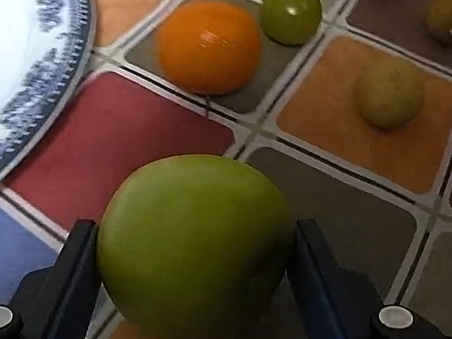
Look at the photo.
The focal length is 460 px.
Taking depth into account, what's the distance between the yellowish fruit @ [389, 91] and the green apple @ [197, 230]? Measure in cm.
10.9 cm
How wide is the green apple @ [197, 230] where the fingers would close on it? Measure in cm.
4.4 cm
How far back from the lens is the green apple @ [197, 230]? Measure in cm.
9.3 cm
